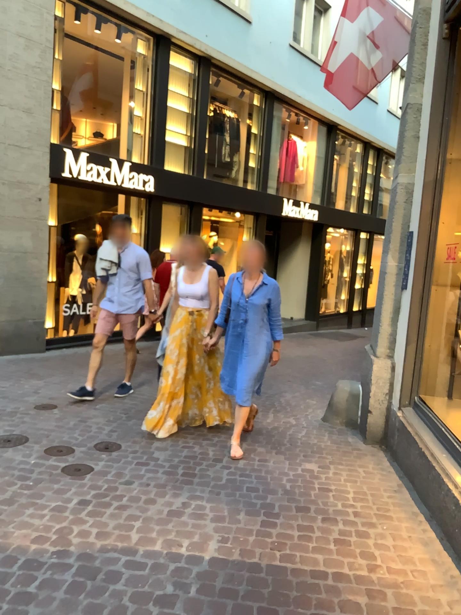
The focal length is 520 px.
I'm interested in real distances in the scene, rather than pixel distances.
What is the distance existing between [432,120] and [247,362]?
7.23 feet

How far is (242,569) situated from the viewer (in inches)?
89.6

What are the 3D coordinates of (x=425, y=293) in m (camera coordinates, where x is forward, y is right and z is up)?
(3.86, 1.46, 0.06)

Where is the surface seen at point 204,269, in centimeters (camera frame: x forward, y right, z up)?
(419, -21, 26)

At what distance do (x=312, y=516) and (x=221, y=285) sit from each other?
6.28ft

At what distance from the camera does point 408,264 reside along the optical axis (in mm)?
3996

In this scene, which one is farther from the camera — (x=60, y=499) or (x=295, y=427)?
(x=295, y=427)

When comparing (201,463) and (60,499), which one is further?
(201,463)

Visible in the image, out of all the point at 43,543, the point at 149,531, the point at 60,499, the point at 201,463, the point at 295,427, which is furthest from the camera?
the point at 295,427

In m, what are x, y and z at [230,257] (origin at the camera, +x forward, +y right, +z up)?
(4.18, 0.01, 0.35)

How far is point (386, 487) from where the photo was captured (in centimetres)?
331

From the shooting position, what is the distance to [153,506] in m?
2.83

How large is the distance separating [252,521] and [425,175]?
8.74ft

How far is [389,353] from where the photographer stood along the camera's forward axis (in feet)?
13.7

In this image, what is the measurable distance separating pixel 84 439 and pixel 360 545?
2.17 metres

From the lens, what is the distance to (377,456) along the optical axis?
12.8 feet

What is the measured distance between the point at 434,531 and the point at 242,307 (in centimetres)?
191

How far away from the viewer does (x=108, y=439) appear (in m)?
3.88

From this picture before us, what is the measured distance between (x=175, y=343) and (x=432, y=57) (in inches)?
112

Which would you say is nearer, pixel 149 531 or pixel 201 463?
pixel 149 531

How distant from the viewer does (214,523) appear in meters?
2.68

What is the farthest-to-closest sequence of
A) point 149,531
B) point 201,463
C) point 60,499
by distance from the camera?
point 201,463, point 60,499, point 149,531

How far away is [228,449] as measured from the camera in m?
3.77
